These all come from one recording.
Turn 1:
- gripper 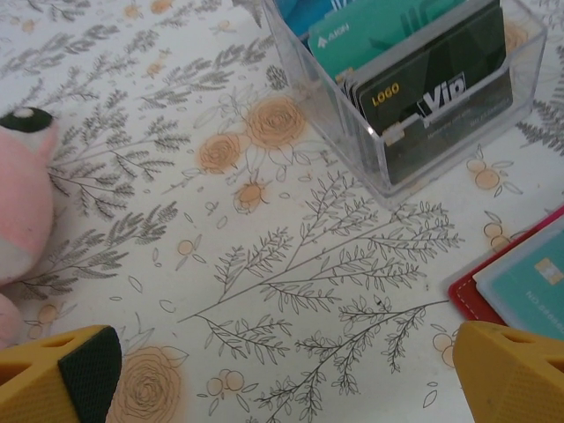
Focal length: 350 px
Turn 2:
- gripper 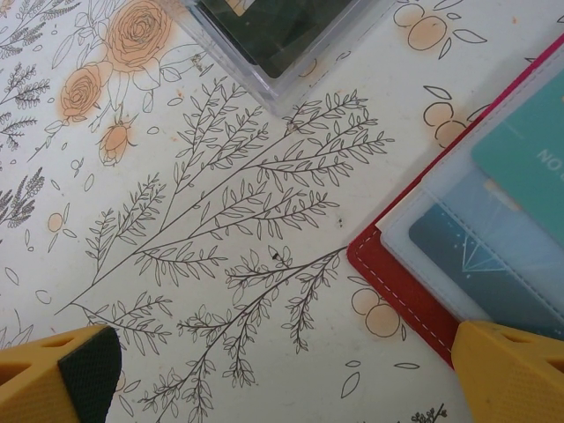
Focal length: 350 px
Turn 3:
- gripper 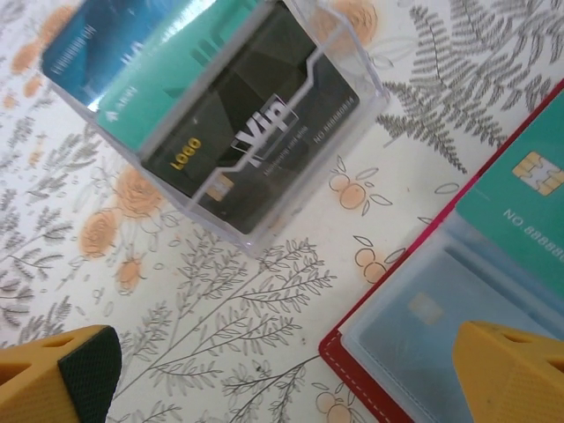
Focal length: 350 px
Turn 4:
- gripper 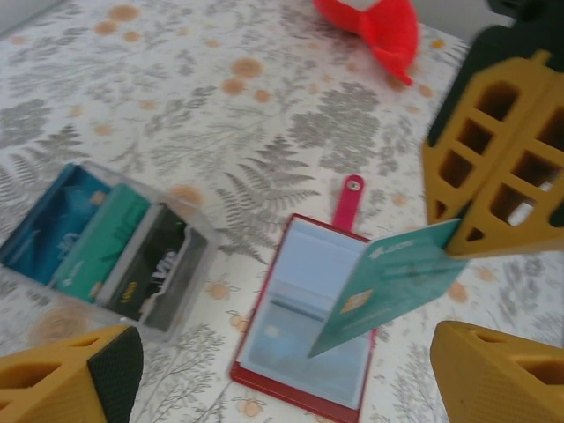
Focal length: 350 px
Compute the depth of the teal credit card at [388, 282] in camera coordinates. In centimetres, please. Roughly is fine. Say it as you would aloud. twelve centimetres
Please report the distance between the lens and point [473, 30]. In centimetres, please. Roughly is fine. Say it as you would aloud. fifty-nine centimetres
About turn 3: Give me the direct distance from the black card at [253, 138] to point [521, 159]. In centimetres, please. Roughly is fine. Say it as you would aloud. ten centimetres
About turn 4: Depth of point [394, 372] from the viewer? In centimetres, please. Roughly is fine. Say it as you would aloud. twenty-eight centimetres
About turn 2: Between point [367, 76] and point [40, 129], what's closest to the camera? point [367, 76]
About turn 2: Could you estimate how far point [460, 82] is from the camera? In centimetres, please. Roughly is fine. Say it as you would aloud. eleven centimetres
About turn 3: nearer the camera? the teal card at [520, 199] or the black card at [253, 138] the teal card
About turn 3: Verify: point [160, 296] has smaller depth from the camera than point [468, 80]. no
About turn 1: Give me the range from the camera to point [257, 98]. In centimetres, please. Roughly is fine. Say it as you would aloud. twenty-four centimetres
